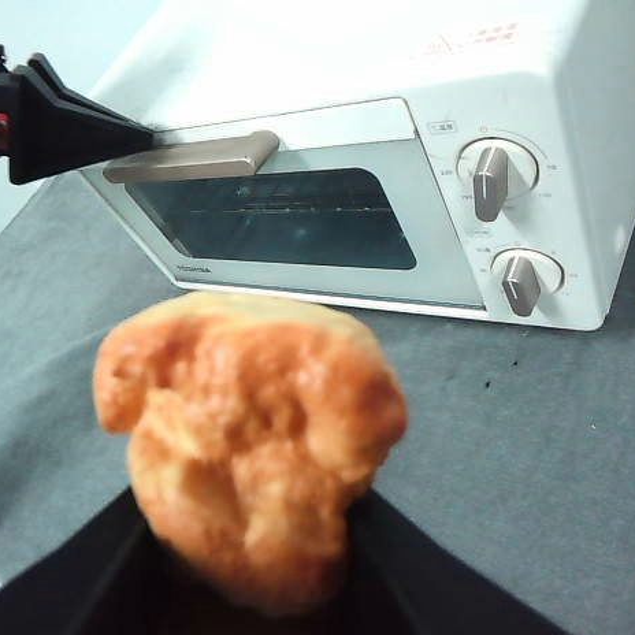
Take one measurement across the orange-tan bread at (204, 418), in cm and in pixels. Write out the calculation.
Actual size ≈ 4.3 cm
Edge pixels: (95, 368), (363, 491)
Size in the image = √((363 - 95)² + (491 - 368)²) = 295 px
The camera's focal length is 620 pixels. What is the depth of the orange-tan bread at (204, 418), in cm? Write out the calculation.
Distance = focal length × actual size / size in the image = 620 × 4.3 / 295 = 9.0 cm
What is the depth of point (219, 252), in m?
0.526
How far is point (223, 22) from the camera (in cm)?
43.6
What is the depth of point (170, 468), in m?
0.085
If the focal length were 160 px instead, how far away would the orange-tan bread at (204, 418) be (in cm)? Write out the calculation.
Distance = focal length × actual size / size in the image = 160 × 4.3 / 295 = 2.3 cm
